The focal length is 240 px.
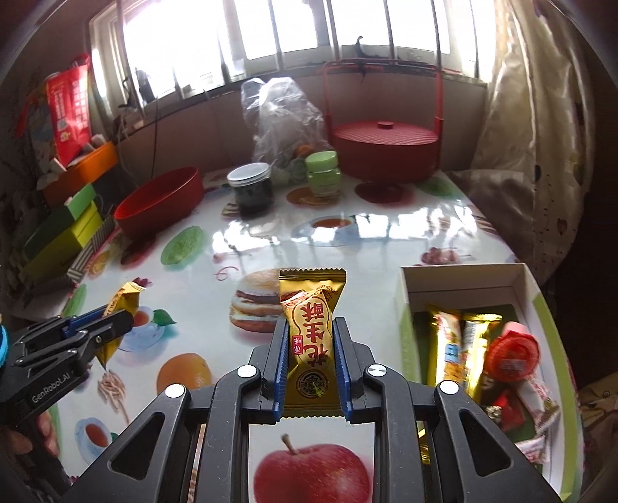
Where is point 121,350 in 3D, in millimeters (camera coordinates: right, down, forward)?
(-225, 105, 206)

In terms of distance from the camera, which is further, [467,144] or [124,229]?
[467,144]

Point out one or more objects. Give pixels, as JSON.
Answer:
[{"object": "open snack box", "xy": [537, 296]}]

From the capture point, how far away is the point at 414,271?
0.19 metres

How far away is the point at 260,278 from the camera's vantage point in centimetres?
26.1

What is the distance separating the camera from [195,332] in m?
0.22

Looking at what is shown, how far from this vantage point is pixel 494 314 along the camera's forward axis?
175 mm

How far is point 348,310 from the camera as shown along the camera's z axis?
0.21 m

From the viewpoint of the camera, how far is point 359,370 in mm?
77

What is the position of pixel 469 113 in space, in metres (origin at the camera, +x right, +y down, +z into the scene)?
(0.455, -0.422, 0.455)

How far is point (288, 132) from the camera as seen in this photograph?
385 mm

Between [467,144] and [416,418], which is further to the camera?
[467,144]

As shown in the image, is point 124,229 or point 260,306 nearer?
point 260,306

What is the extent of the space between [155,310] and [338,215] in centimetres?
27.5

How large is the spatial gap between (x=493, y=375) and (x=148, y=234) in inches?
20.94

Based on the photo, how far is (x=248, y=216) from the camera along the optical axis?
36.1 cm

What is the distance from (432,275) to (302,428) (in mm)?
168

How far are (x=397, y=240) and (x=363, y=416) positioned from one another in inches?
9.48
